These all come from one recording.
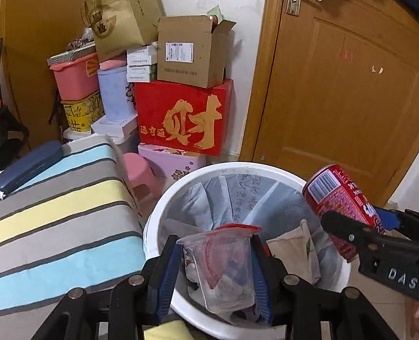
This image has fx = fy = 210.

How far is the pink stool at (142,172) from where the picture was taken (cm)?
79.9cm.

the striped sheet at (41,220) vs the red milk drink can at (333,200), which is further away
The striped sheet.

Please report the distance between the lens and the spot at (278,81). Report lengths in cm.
75.1cm.

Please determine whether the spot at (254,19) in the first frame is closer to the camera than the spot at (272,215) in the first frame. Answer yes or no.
No.

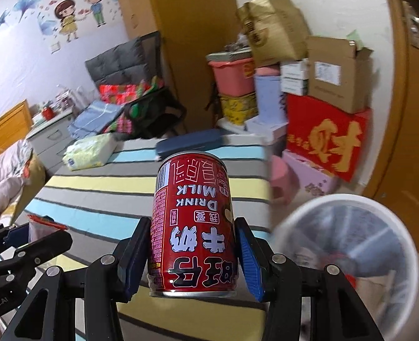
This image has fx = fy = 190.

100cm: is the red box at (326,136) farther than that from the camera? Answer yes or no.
No.

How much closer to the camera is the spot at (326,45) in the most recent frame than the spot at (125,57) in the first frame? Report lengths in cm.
25.1cm.

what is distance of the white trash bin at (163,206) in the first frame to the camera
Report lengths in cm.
23.6cm.

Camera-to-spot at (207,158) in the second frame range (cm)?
12.0cm.

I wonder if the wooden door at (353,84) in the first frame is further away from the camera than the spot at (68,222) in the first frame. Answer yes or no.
Yes.

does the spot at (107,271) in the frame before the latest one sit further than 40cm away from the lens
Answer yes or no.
No.

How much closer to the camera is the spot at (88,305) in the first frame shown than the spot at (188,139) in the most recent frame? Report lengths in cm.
35.3cm.

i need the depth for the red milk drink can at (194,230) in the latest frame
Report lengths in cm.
9.0cm.

